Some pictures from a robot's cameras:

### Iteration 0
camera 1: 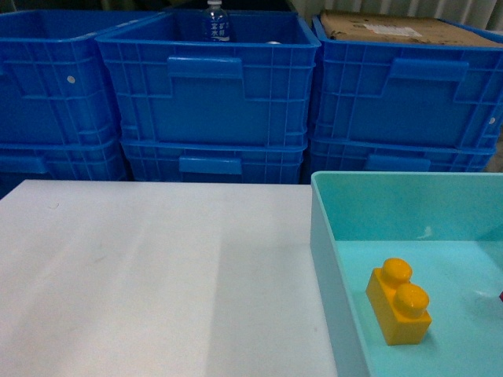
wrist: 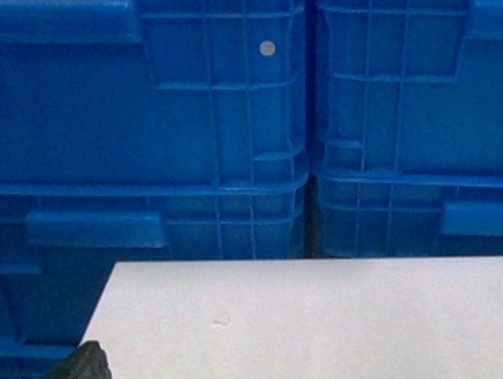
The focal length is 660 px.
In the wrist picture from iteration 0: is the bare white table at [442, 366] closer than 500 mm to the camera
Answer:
yes

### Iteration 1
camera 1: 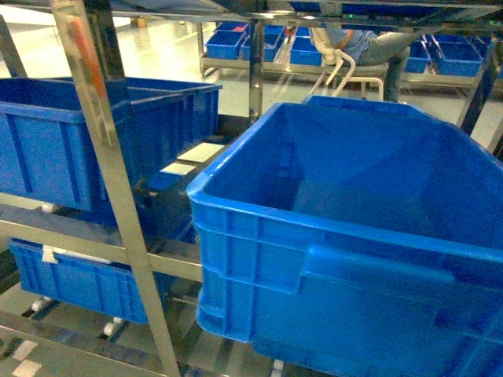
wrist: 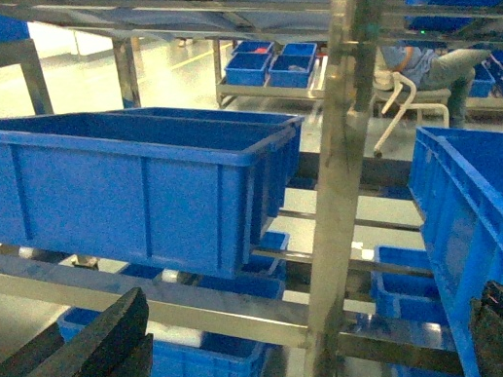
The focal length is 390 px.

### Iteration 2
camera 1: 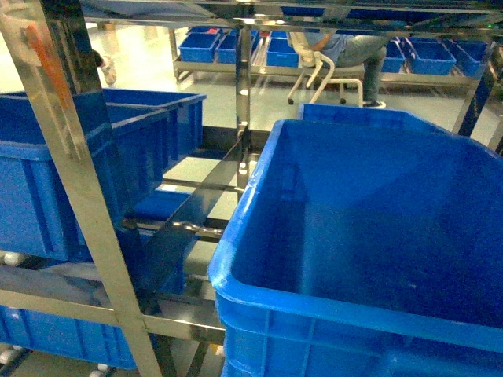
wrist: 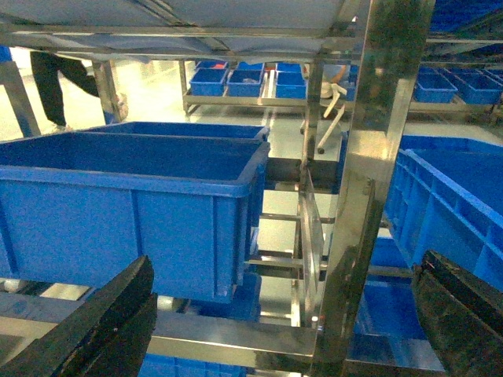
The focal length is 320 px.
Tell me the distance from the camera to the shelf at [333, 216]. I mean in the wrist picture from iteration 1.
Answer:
370 mm from the camera.
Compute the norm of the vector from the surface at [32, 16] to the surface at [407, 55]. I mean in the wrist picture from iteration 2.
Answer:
roughly 471 mm
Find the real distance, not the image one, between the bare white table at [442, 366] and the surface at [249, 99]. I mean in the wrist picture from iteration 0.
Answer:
They're about 219 mm apart.
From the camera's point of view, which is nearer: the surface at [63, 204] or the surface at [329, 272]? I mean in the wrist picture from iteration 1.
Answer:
The surface at [329, 272] is the nearer one.
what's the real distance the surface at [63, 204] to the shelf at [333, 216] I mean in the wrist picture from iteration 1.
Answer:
Roughly 383 mm.
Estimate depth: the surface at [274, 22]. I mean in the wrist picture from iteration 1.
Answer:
Depth: 742 mm.
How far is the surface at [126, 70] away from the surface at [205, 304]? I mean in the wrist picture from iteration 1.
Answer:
Just about 877 mm.
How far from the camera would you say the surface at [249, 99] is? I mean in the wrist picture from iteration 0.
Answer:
Roughly 456 mm.
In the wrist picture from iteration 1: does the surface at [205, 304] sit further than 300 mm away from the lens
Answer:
yes
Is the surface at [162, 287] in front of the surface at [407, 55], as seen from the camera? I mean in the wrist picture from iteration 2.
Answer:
no
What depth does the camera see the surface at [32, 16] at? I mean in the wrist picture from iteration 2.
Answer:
The camera is 417 mm from the surface at [32, 16].
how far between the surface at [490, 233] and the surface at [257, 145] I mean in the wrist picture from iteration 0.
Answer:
The distance is about 198 mm.
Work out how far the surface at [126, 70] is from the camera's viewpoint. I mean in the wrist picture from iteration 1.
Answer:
It's roughly 1157 mm from the lens.
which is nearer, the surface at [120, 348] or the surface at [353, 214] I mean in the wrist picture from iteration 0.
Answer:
The surface at [120, 348] is in front.
